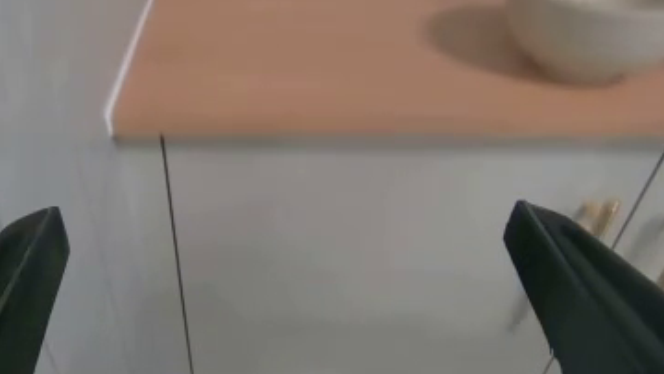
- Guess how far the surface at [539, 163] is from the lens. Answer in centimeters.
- 48.3 centimeters.
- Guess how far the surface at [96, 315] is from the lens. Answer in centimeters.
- 37.6 centimeters.
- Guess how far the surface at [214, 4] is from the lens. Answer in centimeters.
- 55.3 centimeters.
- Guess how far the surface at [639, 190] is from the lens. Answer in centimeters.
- 51.5 centimeters.
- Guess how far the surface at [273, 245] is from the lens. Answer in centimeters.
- 50.7 centimeters.
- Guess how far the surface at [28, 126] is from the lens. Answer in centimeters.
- 26.4 centimeters.
